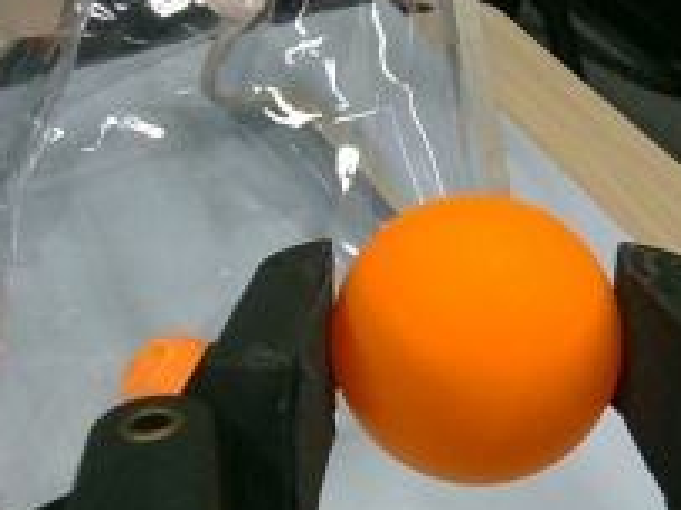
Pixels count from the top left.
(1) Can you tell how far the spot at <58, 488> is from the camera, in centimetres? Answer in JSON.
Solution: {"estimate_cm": 29}
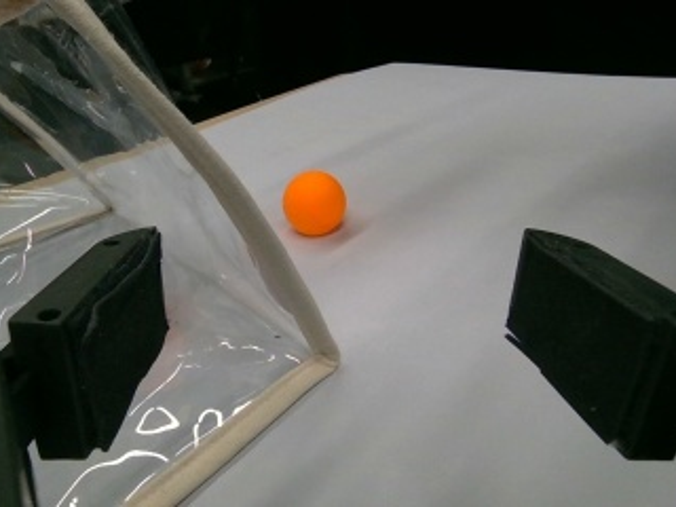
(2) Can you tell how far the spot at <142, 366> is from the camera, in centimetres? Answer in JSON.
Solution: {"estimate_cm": 9}
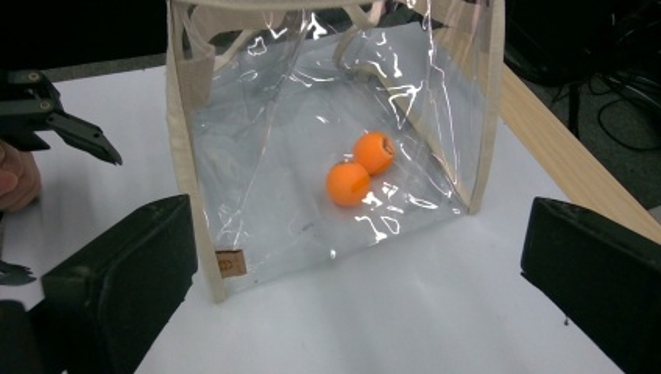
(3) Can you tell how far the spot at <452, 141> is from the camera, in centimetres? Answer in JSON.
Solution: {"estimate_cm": 36}
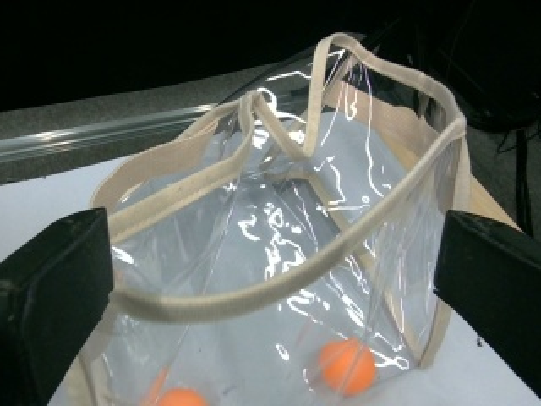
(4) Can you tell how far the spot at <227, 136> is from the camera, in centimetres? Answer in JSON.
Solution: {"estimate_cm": 26}
